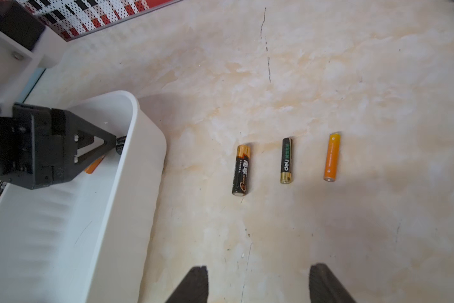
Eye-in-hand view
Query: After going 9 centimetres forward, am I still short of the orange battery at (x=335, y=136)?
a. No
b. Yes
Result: b
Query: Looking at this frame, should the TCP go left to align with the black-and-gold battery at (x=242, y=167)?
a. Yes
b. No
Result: a
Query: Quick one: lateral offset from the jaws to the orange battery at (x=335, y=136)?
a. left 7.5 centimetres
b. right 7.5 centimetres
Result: b
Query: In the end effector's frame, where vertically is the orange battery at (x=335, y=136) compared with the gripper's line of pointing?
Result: up 1.5 centimetres
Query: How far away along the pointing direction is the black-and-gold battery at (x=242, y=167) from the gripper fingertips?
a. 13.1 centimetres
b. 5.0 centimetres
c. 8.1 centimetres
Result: a
